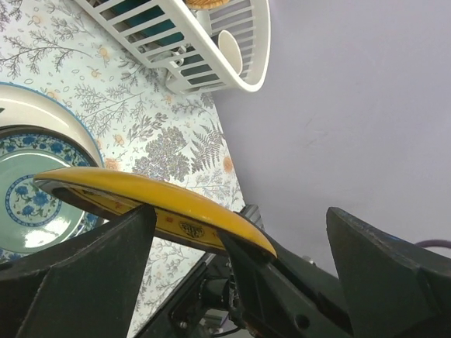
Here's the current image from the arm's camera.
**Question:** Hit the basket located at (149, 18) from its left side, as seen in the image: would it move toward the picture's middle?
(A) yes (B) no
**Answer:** (A) yes

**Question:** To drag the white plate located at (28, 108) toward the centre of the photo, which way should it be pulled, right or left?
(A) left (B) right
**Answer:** (B) right

